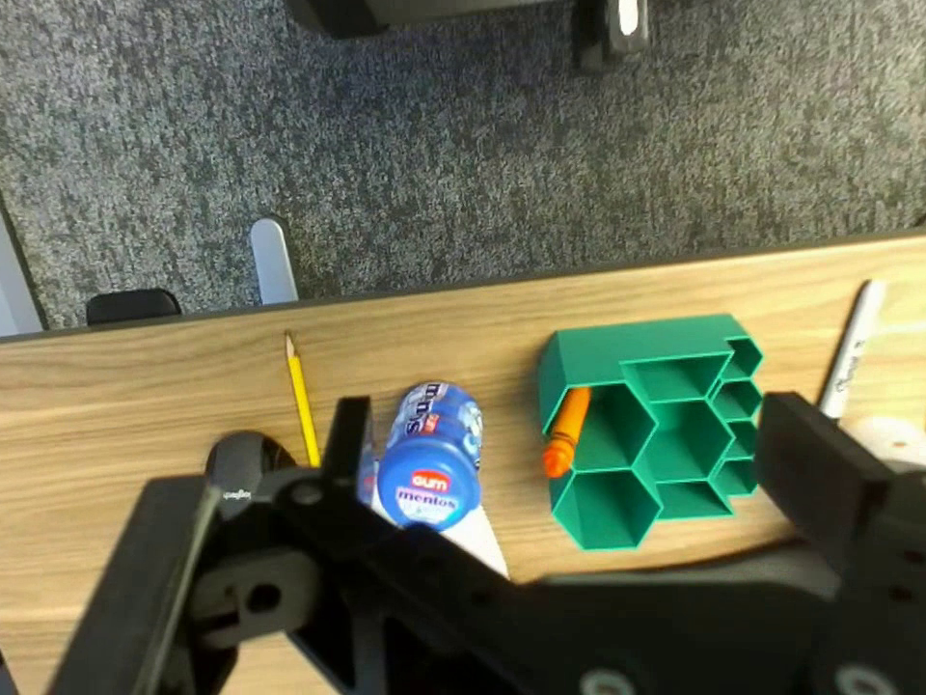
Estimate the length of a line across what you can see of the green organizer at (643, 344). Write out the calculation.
Actual size ≈ 11.8 cm
Edge pixels: (644, 322), (663, 520)
Size in the image = sqrt((663 - 644)^2 + (520 - 322)^2) = 199 px
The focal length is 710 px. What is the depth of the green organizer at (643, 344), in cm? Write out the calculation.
Depth = focal length * actual size / size in the image = 710 * 11.8 / 199 = 42.1 cm
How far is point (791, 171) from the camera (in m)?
1.106
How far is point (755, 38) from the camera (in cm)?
104.8
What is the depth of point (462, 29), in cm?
108.9
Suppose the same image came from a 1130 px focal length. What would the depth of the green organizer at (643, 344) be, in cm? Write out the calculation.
Depth = focal length * actual size / size in the image = 1130 * 11.8 / 199 = 67.0 cm
